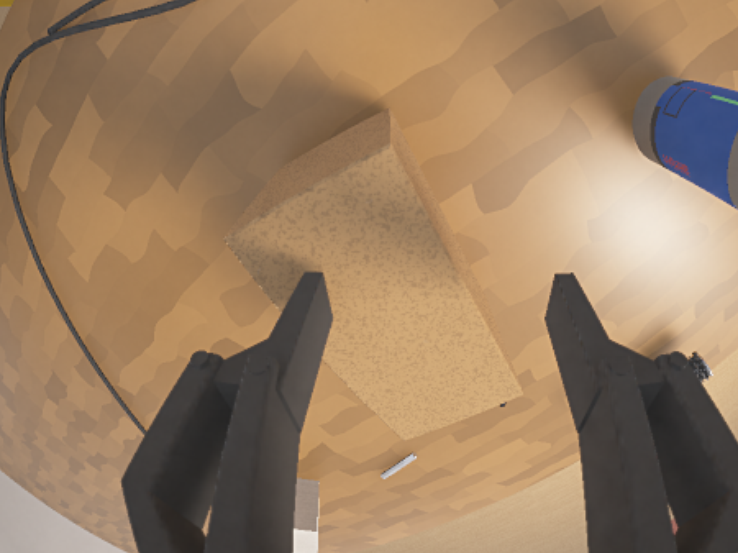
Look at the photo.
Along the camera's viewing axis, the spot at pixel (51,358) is 245 millimeters out.
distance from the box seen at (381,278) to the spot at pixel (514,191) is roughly 91 millimeters
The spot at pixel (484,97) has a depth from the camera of 142 millimeters.
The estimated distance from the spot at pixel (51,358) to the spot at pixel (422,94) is 337 millimeters.
